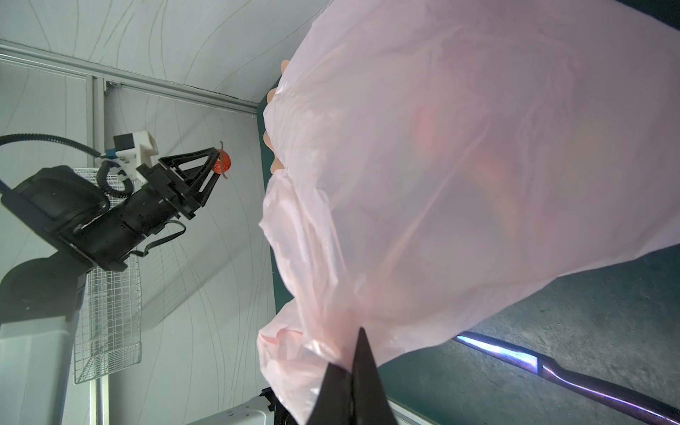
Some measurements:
i need the depth for the spot at (189, 390)
(1) 1089 millimeters
(2) 586 millimeters

2

What depth does the camera see the spot at (534, 328) at?
(1) 263 millimeters
(2) 1153 millimeters
(3) 550 millimeters
(4) 125 millimeters

1

110 millimeters: is the spot at (560, 375) farther than that from the camera?
(1) Yes
(2) No

1

Quick one: depth of the spot at (619, 364)?
(1) 102 millimeters
(2) 148 millimeters
(3) 216 millimeters

3

Estimate the camera's range to the spot at (223, 15).
(1) 149 millimeters
(2) 517 millimeters
(3) 278 millimeters

2

How far is the spot at (534, 328) away from the spot at (619, 364)?
(1) 96 millimeters
(2) 63 millimeters

2

Estimate the camera's range to the spot at (78, 66).
(1) 138 millimeters
(2) 276 millimeters
(3) 553 millimeters
(4) 1107 millimeters

3

Is the spot at (119, 407) more than 220 millimeters from where the picture was taken?
(1) Yes
(2) No

1

